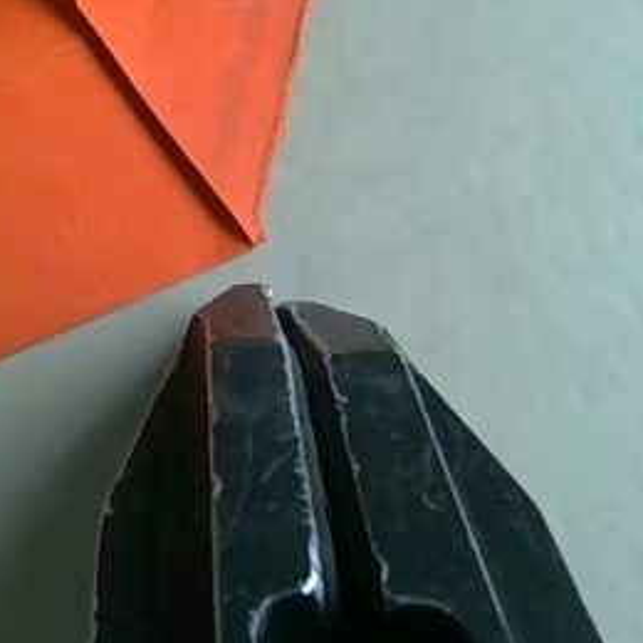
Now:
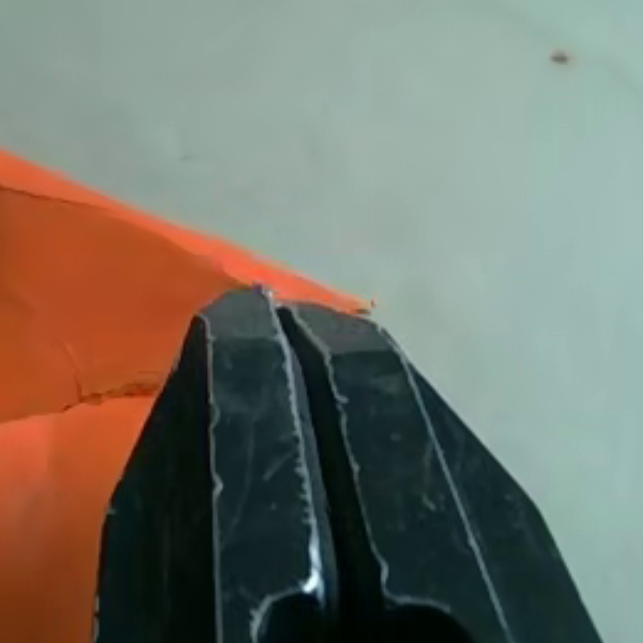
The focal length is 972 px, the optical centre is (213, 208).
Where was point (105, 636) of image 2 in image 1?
on the gripper
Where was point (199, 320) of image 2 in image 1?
on the gripper
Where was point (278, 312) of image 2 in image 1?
on the gripper
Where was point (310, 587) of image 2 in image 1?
on the gripper
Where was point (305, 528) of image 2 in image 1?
on the gripper
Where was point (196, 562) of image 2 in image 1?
on the gripper
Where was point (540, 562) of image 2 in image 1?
on the gripper
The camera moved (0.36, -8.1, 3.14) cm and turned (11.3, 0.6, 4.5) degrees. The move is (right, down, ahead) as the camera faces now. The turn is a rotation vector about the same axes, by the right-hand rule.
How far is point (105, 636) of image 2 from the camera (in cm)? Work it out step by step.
Match in image 1: it moves with the camera, so can't triangulate
Estimated depth ~ 6.1 cm
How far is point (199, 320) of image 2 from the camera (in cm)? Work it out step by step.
Match in image 1: it moves with the camera, so can't triangulate
Estimated depth ~ 8.5 cm
